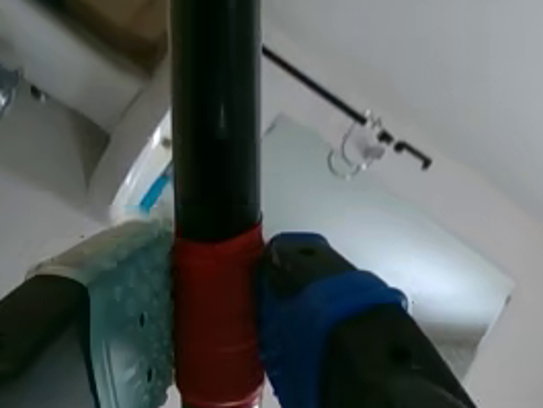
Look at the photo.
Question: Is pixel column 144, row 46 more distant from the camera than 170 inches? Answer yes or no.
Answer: No.

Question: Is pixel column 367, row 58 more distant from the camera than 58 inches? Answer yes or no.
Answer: Yes.

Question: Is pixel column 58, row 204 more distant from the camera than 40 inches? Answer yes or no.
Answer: Yes.

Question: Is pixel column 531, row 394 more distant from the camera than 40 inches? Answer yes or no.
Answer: Yes.

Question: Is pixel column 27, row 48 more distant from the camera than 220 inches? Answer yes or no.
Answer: No.

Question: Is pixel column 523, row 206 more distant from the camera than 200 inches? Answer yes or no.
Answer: No.

